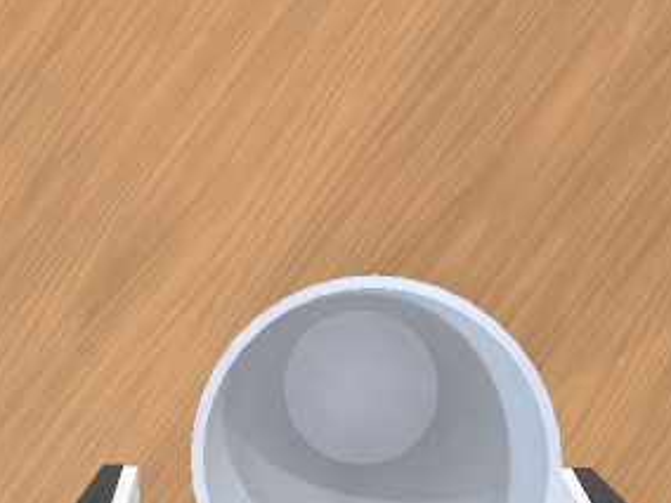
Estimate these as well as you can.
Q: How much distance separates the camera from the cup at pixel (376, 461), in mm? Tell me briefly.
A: In camera coordinates, the cup at pixel (376, 461) has a depth of 307 mm.
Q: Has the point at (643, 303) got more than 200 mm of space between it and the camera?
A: Yes.
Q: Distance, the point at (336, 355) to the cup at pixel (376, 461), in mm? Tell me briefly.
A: As the crow flies, the point at (336, 355) to the cup at pixel (376, 461) is 41 mm.
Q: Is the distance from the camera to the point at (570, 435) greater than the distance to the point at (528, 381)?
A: Yes.
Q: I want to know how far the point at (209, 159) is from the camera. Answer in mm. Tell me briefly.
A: The camera sees the point at (209, 159) at a depth of 310 mm.
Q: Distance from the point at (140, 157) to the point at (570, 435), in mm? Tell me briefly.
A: The 3D distance between the point at (570, 435) and the point at (140, 157) comes to 191 mm.
